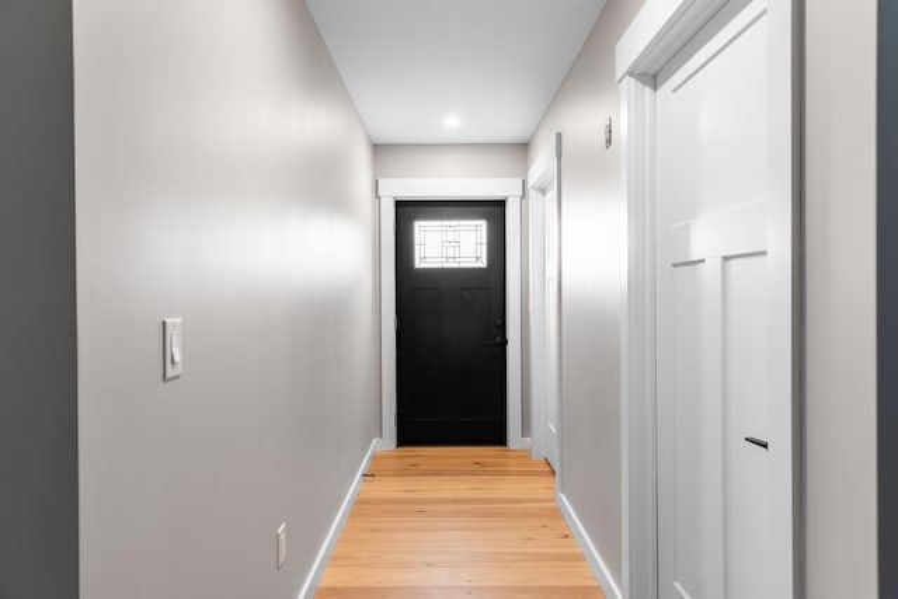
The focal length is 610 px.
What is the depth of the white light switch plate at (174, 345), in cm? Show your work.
Edge pixels: (172, 318), (173, 379)
Actual span ≈ 11.7 cm
Apparent span = √((173 - 172)² + (379 - 318)²) = 61 px
Distance = focal length × actual span / apparent span = 610 × 11.7 / 61 = 117.0 cm
